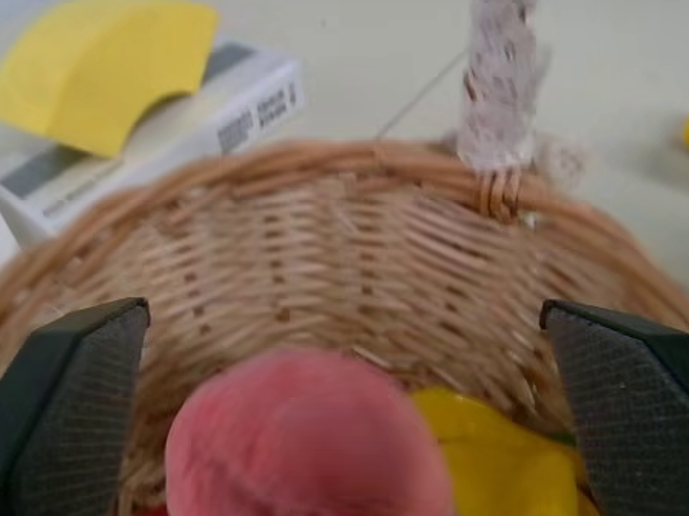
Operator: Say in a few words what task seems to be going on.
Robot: Picking an item from a basket
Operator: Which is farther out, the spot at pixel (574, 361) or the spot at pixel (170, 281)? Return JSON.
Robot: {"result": "spot at pixel (170, 281)"}
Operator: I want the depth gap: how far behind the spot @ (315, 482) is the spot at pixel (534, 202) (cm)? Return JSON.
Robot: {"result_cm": 5}
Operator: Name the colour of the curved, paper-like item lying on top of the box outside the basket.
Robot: Yellow
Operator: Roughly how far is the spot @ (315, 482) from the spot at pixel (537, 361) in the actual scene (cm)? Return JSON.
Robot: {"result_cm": 10}
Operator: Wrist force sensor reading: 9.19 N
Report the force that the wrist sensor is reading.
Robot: The wrist force sensor reads 9.19 N.
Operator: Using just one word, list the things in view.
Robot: Basket
